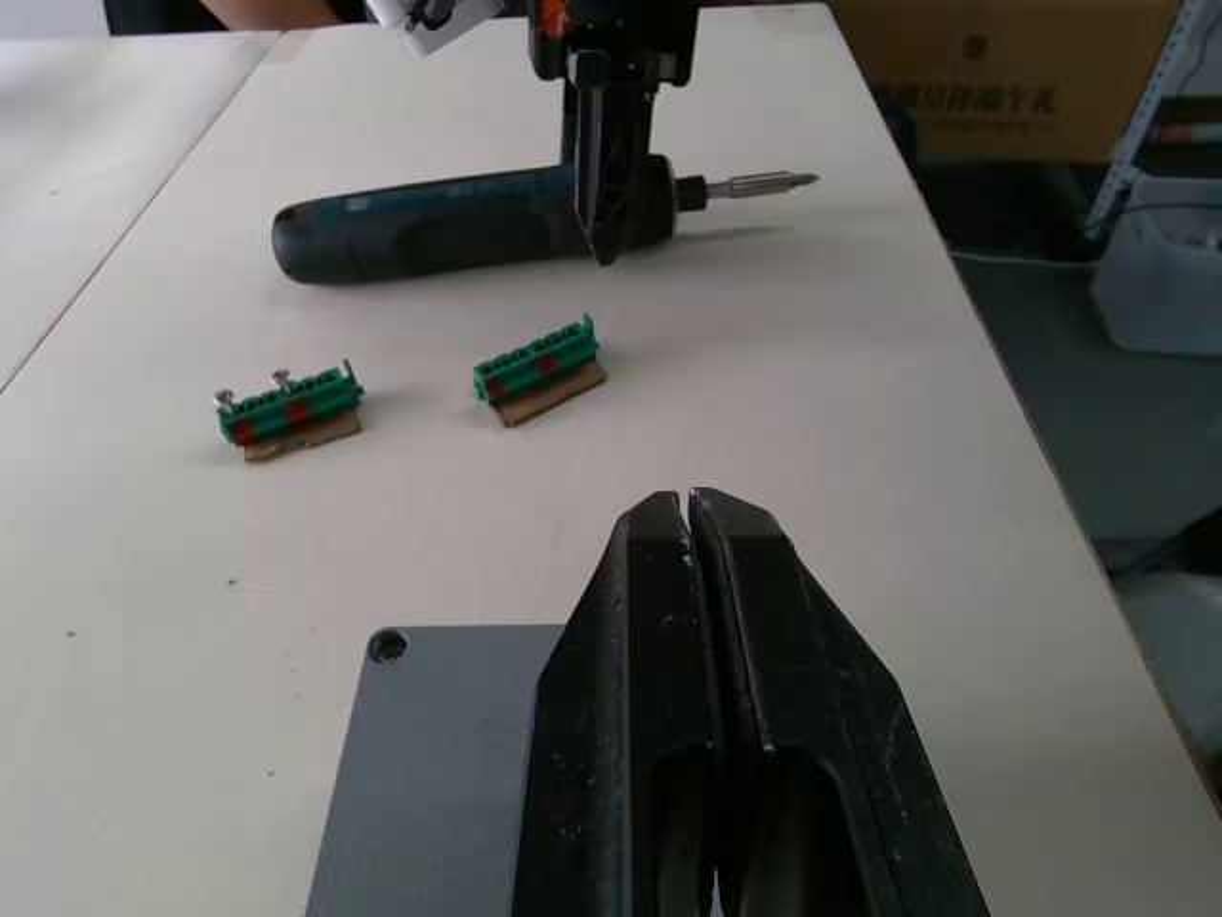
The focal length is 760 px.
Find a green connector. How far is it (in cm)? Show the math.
Location: (566, 348)
Edge pixels: (476, 390), (594, 336)
Apparent size = sqrt((594 - 476)**2 + (390 - 336)**2) = 130 px
Real size ~ 4.7 cm
Distance = focal length * real size / apparent size = 760 * 4.7 / 130 = 27.5 cm
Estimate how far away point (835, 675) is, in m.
0.064
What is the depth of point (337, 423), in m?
0.273
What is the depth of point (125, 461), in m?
0.269
